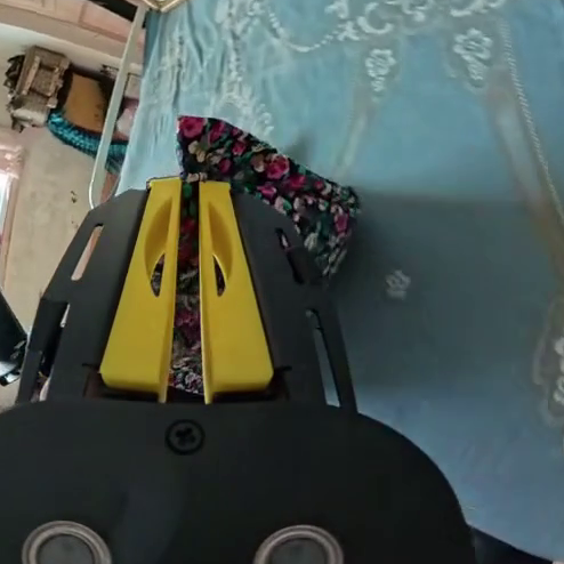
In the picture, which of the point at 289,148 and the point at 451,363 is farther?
the point at 289,148

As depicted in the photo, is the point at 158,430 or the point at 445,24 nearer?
the point at 158,430

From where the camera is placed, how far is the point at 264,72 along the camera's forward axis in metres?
0.54

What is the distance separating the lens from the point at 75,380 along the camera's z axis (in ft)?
0.19

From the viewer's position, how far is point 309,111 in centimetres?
46.3

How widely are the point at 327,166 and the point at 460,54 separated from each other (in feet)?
0.77

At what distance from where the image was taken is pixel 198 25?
29.08 inches

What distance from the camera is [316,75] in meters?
0.45

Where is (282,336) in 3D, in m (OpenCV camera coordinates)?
(0.000, 0.013, 0.077)

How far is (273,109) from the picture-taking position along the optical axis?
1.718 ft

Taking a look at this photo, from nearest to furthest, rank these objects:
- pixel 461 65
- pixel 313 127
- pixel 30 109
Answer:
pixel 461 65 → pixel 313 127 → pixel 30 109

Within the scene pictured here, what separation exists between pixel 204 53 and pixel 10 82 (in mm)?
2335

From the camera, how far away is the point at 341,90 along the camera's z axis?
0.42 m

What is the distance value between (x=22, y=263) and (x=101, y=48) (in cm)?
261.2

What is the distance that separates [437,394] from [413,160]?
25.4 centimetres

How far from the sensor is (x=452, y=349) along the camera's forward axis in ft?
1.05

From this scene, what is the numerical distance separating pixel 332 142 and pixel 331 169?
42 millimetres

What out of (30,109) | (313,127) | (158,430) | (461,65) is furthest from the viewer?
(30,109)

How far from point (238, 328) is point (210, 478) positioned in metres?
0.04

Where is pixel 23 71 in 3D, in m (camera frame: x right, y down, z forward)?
(-1.972, -1.573, 1.547)

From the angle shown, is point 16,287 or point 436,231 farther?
point 16,287

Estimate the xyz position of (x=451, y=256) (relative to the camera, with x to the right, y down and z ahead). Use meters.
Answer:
(0.177, -0.017, 0.323)

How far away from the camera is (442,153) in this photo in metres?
0.33
